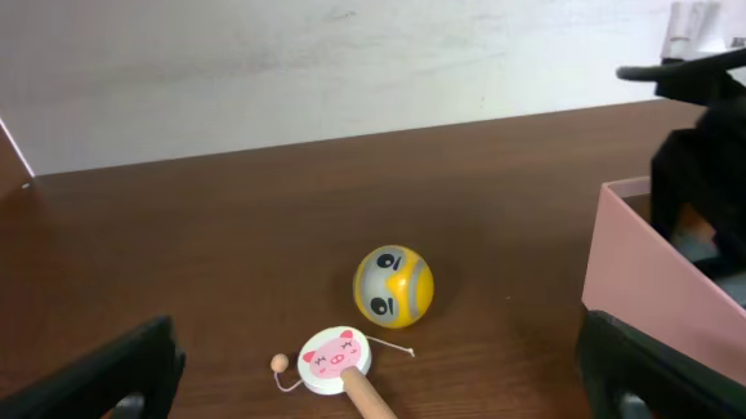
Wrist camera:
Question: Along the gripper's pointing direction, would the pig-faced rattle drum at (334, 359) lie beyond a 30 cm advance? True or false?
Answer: false

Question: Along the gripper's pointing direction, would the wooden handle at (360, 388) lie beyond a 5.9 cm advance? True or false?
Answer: true

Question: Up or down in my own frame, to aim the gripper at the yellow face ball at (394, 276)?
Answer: Move down.

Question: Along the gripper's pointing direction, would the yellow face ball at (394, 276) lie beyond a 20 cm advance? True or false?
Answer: false

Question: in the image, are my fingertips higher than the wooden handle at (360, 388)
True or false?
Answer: True.

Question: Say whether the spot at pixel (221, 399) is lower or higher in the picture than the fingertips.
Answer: The spot at pixel (221, 399) is lower in the picture.

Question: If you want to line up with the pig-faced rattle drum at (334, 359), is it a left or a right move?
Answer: Hmm, left.

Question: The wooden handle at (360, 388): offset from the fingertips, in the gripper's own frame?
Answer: Go 1.4 cm left, 15.3 cm down and 10.6 cm forward.

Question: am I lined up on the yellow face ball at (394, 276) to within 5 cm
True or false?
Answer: false

